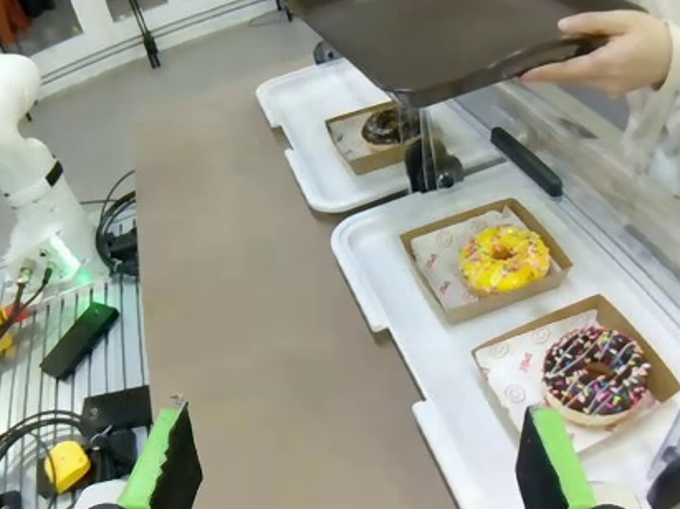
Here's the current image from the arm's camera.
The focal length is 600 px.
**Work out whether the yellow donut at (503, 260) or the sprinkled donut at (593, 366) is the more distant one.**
The yellow donut, I'd say.

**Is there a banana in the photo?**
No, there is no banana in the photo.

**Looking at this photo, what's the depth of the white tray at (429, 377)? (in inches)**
Maybe 21.1in.

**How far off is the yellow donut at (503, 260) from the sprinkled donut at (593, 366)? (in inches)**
My estimate is 6.3in.

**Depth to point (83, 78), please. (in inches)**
Maybe 153.4in.

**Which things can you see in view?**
There are donuts, cardboard boxes, white trays, a dark tray, a person's hand, a white robot arm, black cables and green-and-black gripper fingers.

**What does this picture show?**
Donuts in small cardboard boxes sit on white trays beside a brown surface, while a person's hand holds a dark tray above them and a white robot arm stands on the left.

